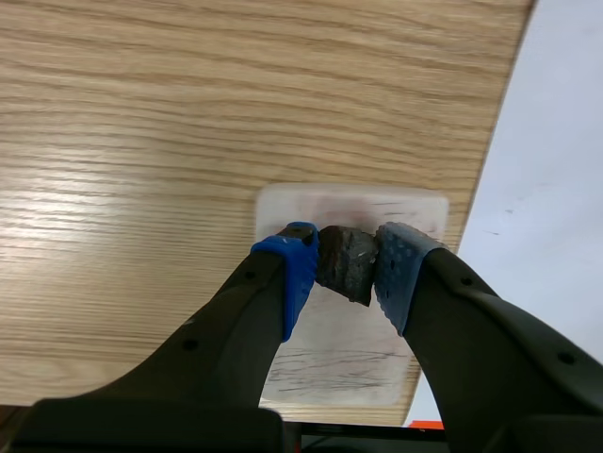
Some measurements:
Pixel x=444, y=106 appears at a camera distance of 11.3 centimeters.
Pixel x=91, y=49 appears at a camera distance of 10.5 centimeters.
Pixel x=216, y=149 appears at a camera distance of 12.0 centimeters.
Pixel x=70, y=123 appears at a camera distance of 11.5 centimeters.
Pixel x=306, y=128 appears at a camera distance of 11.7 centimeters.
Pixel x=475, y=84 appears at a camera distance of 11.0 centimeters.
